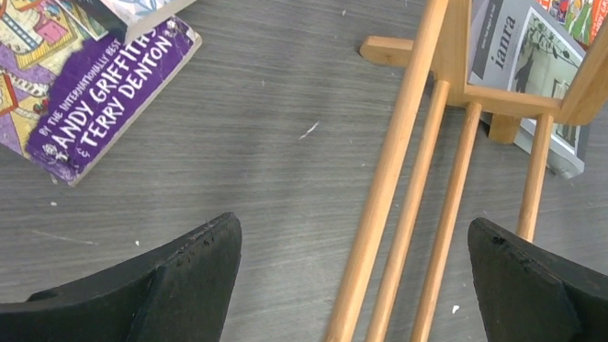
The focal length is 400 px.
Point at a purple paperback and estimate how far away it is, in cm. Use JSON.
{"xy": [115, 75], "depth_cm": 25.7}
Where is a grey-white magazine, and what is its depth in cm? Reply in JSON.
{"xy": [526, 55], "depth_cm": 46.1}
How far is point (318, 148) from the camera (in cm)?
35.4
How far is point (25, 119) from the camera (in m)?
0.23
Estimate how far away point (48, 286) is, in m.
0.25
